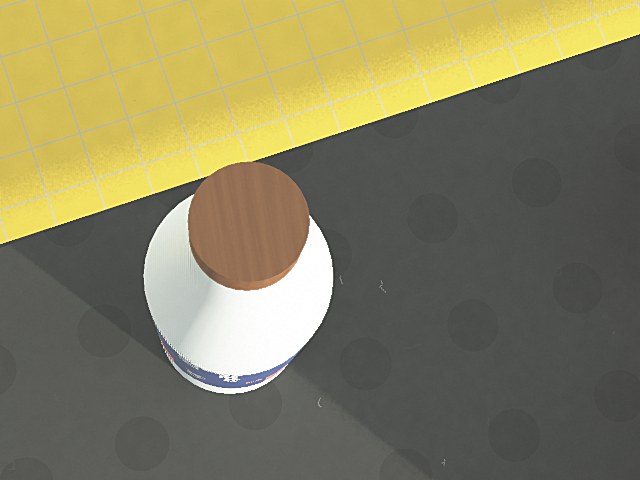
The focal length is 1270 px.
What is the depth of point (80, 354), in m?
0.529
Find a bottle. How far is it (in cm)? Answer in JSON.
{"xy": [238, 278], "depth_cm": 30.8}
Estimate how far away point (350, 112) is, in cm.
149.3
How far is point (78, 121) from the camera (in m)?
1.462
